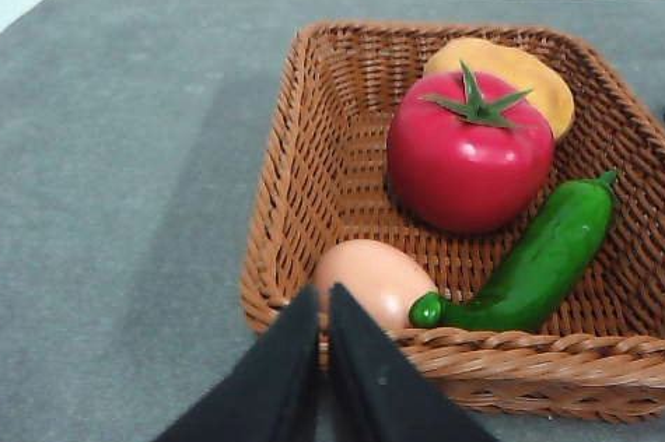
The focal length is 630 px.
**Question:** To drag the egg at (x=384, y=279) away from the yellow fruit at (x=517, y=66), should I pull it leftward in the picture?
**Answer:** yes

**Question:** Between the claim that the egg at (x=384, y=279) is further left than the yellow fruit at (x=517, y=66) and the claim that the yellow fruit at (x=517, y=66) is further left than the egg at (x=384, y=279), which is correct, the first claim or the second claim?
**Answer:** the first claim

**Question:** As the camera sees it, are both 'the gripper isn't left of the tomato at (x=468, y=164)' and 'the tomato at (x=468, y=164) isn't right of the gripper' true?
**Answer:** no

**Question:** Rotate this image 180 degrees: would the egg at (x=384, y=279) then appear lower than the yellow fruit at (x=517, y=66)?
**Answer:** no

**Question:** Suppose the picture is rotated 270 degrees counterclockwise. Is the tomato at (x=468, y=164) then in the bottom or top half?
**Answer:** bottom

